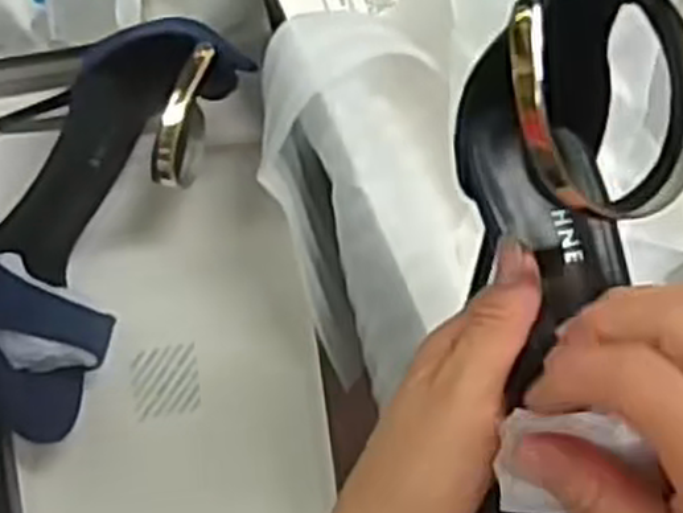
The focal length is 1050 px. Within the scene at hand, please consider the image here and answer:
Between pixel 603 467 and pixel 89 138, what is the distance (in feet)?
1.172

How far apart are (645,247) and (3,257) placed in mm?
333

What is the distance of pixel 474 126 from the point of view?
0.376 metres

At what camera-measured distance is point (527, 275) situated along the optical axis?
0.360m

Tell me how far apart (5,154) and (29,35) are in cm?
7.0

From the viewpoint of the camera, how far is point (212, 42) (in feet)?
1.759

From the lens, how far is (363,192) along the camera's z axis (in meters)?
0.519

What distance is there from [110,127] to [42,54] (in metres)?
0.087

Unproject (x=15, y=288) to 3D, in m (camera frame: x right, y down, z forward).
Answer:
(-0.172, 0.017, 0.552)

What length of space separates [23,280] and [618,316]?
0.340 m

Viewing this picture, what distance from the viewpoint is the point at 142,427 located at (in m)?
0.617

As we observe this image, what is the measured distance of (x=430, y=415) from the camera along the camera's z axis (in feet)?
1.133

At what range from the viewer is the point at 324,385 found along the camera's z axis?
580mm

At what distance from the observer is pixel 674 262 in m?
0.542

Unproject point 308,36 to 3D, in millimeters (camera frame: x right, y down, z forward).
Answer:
(-16, -107, 523)

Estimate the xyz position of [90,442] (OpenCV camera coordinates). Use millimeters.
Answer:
(-147, 109, 610)

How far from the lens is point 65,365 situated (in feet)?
1.851
